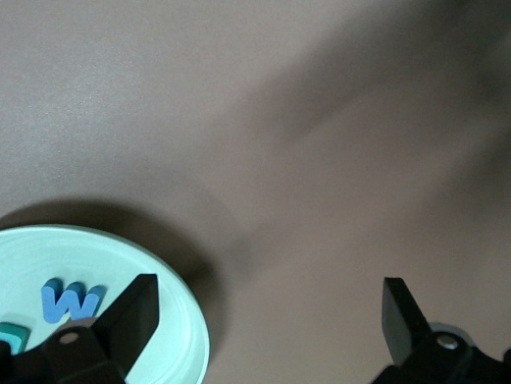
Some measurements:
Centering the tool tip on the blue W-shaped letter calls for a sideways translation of 145 mm left.
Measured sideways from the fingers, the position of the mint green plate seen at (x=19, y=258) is 181 mm left.
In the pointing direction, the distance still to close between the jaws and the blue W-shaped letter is 104 mm.
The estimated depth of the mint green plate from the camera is 260 mm.
